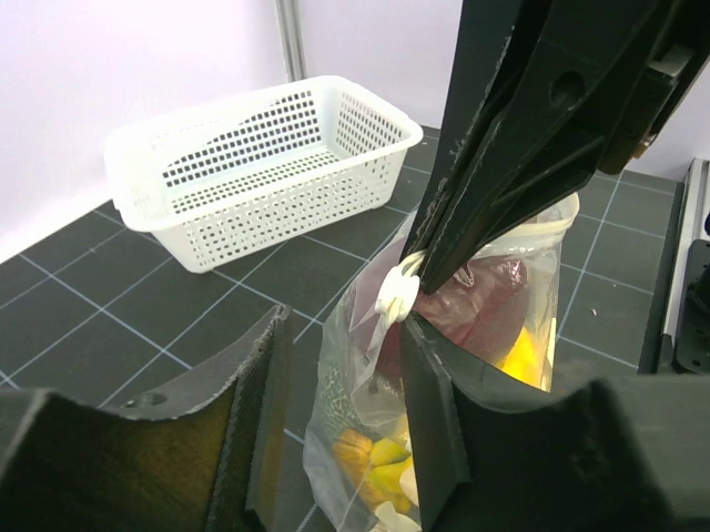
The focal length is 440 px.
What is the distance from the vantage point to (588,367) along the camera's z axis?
0.389 meters

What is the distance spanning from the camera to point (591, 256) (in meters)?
0.494

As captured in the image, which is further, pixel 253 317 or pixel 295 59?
pixel 295 59

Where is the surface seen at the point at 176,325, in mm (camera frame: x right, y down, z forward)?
(-187, 60, 454)

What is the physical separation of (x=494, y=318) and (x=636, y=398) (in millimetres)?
146

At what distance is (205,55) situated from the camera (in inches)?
28.72

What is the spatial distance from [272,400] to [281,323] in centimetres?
2.8

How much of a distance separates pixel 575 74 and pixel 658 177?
0.624 metres

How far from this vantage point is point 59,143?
582mm

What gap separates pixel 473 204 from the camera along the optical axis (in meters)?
0.134

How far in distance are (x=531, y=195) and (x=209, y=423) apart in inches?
5.05

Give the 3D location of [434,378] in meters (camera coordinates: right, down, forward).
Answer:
(0.017, 0.023, 0.092)

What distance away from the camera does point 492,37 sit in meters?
0.117

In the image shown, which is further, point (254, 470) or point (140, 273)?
point (140, 273)

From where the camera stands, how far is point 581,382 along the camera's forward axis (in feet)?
1.242

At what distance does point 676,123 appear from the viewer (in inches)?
24.05

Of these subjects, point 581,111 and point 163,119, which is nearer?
point 581,111

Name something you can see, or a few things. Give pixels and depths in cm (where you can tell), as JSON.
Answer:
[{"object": "netted melon", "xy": [334, 390]}, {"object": "dark-red fruit", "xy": [488, 300], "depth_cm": 17.3}]
